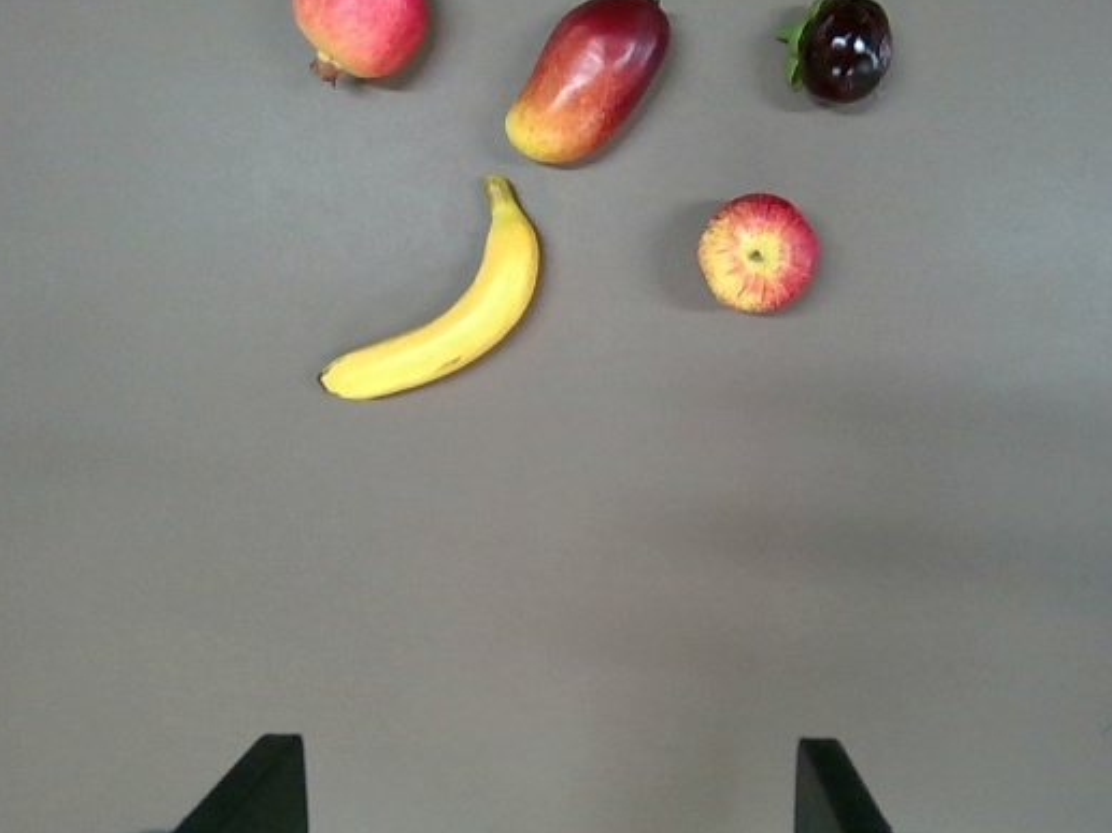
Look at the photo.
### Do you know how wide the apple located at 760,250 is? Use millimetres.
73

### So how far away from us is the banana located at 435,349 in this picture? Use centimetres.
56.7

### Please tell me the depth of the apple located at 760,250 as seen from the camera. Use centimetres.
51.7

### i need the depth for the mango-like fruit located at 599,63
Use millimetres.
504

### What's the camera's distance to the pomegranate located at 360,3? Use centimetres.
49.7

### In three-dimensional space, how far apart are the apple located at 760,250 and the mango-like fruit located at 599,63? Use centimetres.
15.0

